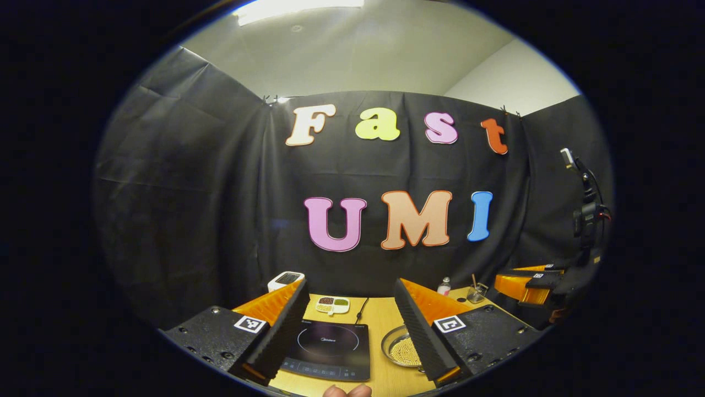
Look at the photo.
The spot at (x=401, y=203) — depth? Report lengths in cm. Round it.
79

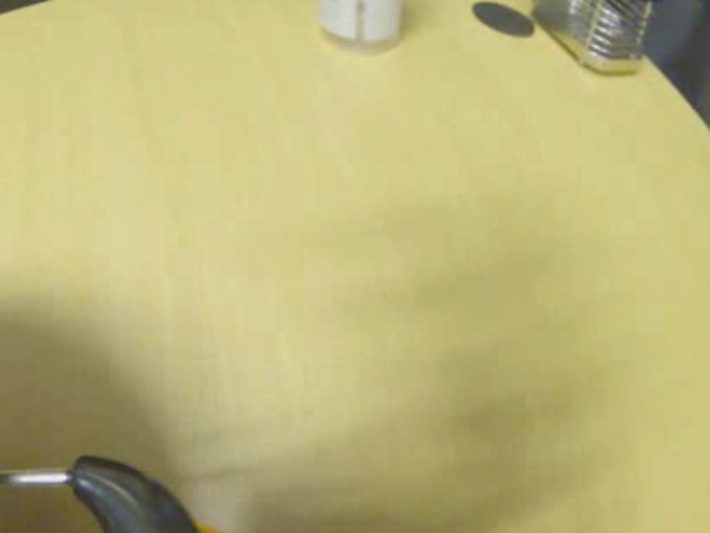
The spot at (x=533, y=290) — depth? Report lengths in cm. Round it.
32

